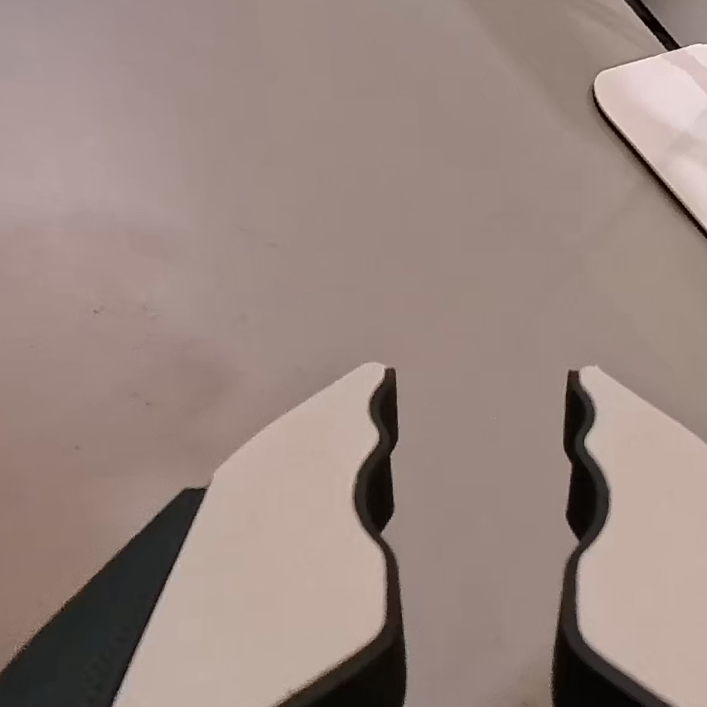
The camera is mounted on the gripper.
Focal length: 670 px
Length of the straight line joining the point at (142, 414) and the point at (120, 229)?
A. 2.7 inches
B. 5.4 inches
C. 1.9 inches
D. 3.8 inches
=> A
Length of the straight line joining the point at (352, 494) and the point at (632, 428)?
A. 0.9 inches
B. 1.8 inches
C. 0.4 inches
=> B
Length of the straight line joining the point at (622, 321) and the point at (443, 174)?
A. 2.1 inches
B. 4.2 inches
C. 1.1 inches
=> B
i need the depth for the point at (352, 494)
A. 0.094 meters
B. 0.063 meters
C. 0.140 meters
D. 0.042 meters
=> A
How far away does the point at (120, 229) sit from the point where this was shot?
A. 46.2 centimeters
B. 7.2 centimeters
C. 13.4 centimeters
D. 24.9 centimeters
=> D
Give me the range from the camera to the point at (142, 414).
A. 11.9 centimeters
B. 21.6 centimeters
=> B
